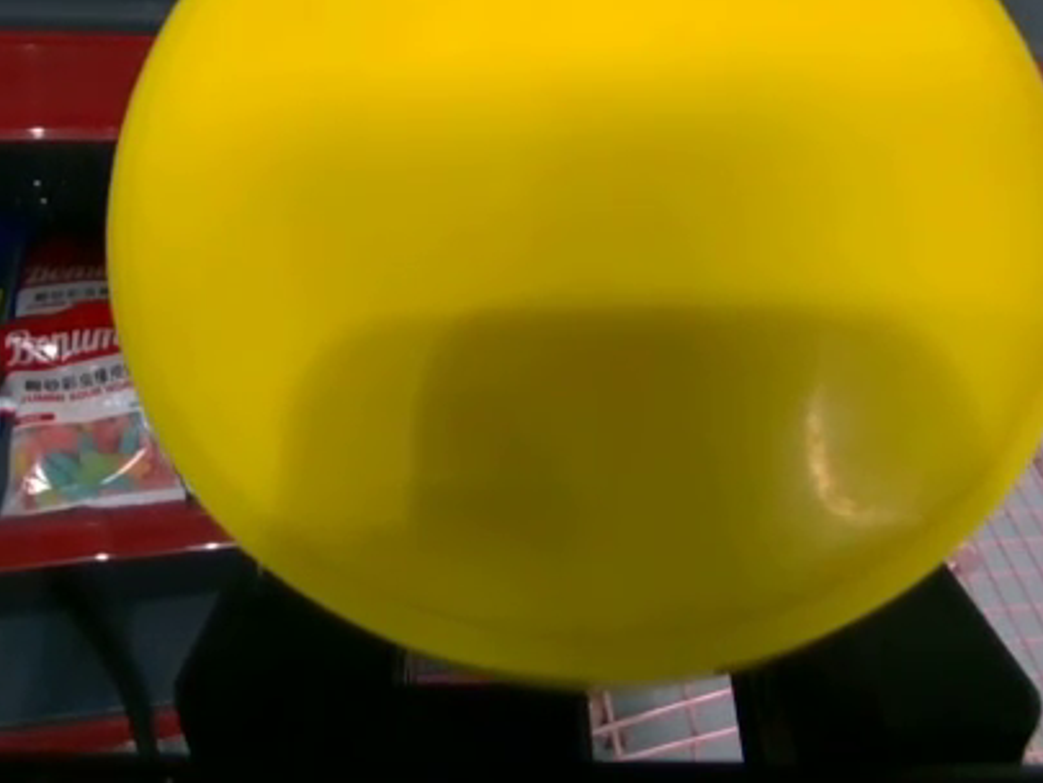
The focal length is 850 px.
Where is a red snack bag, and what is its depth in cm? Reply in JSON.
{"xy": [86, 457], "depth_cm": 64.8}
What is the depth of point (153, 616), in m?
0.964
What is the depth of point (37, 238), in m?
0.773
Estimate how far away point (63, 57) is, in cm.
31.3
